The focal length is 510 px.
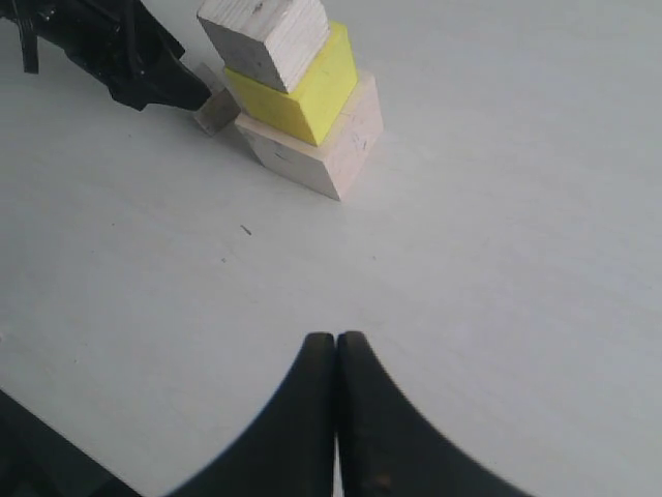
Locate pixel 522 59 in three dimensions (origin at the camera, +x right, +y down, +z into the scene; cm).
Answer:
(16.7, -14.6, 44.5)

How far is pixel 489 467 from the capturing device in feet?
1.139

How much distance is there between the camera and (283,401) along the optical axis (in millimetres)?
86

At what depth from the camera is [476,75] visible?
1.475ft

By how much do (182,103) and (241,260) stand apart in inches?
5.40

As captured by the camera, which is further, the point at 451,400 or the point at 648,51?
the point at 648,51

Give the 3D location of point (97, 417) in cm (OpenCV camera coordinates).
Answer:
(-18.7, 15.2, 41.6)

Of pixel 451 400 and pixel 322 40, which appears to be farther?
pixel 451 400

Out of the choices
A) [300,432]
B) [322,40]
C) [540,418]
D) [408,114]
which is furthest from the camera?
[408,114]

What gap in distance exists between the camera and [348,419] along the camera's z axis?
0.087 m

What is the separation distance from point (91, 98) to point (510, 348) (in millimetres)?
464

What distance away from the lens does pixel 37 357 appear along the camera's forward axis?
17.52 inches

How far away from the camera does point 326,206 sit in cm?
43.6

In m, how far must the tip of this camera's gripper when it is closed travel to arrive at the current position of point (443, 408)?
0.274

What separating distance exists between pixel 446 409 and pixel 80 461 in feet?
0.947

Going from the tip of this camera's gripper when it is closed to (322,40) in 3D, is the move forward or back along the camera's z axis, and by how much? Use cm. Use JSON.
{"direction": "forward", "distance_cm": 19.8}

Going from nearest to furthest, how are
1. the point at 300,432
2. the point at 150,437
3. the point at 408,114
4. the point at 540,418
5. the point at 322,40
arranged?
the point at 300,432
the point at 322,40
the point at 540,418
the point at 150,437
the point at 408,114

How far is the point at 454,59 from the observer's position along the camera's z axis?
18.08 inches

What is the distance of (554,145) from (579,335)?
5.96 inches

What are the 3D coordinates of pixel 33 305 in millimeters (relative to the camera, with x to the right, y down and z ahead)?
(-266, 69, 463)

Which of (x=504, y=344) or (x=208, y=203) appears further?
(x=208, y=203)

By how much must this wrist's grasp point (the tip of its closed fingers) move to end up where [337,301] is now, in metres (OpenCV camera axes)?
(0.005, 0.025, 0.287)

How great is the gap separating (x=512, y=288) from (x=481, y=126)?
14.0cm

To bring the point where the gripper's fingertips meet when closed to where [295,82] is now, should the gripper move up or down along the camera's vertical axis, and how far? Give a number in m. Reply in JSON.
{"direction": "up", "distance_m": 0.123}

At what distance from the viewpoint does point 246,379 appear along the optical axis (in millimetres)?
401

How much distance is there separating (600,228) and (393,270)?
0.514 feet

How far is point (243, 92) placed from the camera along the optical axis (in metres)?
0.347
